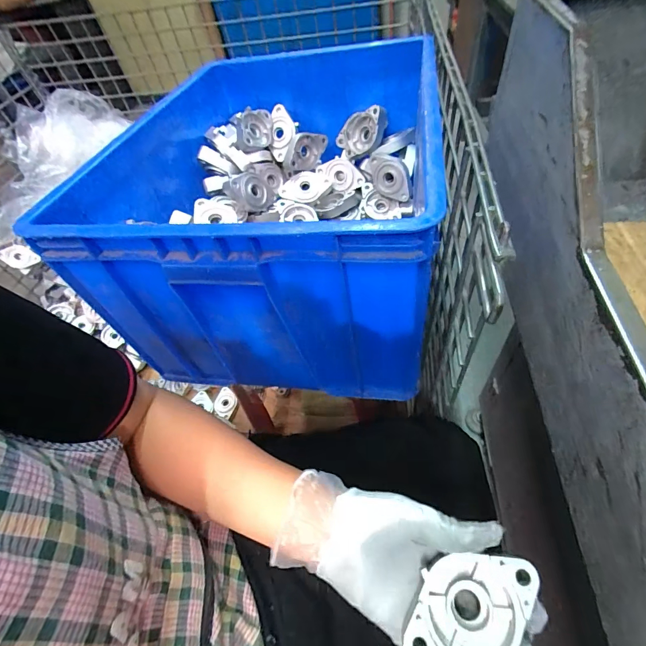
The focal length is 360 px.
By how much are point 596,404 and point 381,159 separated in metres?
0.536

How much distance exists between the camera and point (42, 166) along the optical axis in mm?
1038

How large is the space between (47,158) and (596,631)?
5.066 feet

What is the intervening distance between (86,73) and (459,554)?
140.5cm

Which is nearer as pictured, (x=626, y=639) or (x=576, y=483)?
(x=626, y=639)

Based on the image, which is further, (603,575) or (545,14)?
(545,14)

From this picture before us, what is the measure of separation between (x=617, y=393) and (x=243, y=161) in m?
0.599

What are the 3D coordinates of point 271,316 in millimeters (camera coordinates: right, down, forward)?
(-58, -8, 412)

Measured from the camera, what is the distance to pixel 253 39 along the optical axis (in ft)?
3.045

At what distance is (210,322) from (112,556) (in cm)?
25.7

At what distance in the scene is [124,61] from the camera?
3.226 ft

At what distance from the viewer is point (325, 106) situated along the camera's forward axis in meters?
0.730

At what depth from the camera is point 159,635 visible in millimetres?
279

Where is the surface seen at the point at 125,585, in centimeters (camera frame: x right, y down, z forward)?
(-11.8, 15.8, 22.6)

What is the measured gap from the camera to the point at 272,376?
1.679 feet

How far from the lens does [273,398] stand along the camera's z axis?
3.426ft

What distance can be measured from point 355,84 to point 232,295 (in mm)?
537

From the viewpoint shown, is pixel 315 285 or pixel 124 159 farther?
pixel 124 159

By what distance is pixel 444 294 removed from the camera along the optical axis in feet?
1.684

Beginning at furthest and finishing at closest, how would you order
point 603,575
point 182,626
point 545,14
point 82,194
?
point 82,194
point 545,14
point 182,626
point 603,575

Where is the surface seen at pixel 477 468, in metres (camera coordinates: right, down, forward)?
(0.230, 0.216, 0.538)

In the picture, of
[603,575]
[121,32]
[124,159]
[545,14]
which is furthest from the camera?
[121,32]

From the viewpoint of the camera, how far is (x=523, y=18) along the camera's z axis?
0.388 meters
